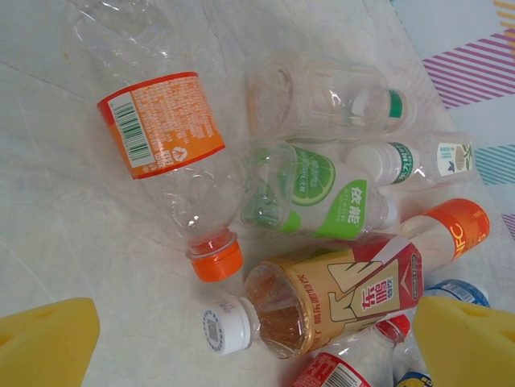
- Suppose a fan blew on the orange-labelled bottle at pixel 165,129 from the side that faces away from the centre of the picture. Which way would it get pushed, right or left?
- Right.
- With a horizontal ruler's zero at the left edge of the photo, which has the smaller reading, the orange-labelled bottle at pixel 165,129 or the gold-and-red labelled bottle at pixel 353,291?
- The orange-labelled bottle.
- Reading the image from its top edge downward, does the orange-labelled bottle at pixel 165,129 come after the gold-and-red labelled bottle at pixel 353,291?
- No.
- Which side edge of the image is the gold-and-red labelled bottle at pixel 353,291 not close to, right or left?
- Left.
